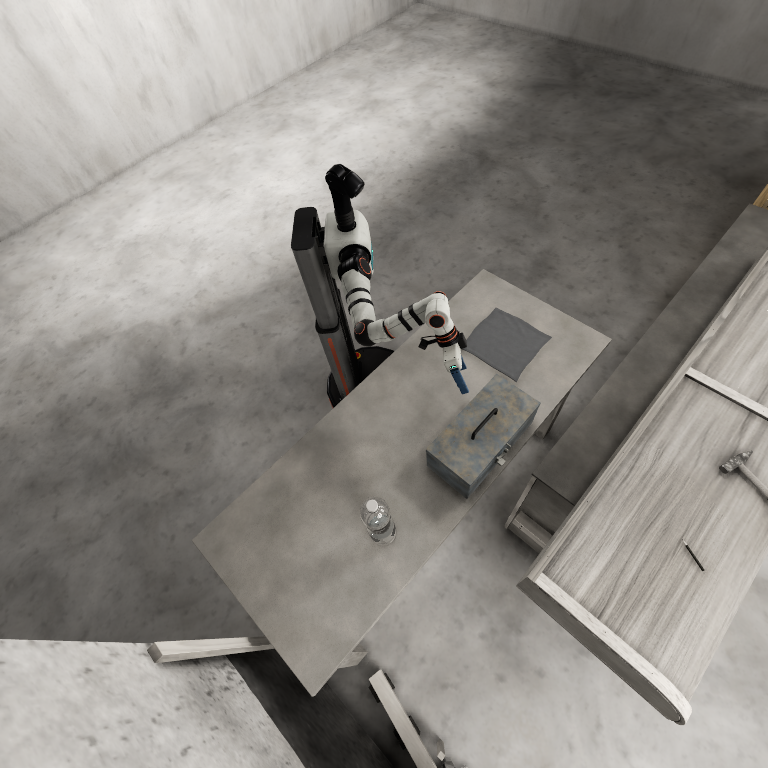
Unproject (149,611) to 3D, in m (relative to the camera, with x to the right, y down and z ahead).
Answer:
(-1.169, 1.134, 2.205)

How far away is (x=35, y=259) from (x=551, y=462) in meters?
4.350

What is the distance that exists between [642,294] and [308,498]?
260.5 cm

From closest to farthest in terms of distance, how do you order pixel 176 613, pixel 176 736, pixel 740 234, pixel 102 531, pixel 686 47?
pixel 176 736, pixel 740 234, pixel 176 613, pixel 102 531, pixel 686 47

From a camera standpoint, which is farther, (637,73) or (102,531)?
(637,73)

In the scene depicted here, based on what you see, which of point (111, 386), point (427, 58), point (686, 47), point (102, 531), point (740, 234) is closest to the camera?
point (740, 234)

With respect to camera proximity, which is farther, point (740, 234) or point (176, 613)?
point (176, 613)

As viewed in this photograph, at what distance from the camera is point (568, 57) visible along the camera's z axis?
4.596m

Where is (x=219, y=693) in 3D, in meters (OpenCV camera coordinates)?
(-0.395, 0.744, 1.063)

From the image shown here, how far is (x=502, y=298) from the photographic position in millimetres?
1919

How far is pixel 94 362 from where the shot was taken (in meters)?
3.077

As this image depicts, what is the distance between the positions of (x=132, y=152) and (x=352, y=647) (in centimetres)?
482.1

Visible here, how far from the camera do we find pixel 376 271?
326.9cm

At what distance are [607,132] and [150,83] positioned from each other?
4138 mm

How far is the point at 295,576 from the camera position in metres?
1.412

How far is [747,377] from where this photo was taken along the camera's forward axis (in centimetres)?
142.7

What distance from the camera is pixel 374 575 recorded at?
1.391 metres

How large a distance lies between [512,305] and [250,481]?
1.698m

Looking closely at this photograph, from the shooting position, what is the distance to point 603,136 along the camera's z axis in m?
3.846

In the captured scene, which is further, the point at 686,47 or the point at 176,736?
the point at 686,47

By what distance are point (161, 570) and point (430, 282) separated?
241.6 cm

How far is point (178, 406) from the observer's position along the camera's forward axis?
9.253 ft

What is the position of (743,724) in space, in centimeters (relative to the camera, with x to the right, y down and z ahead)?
(144.0, 136.4, 177.1)
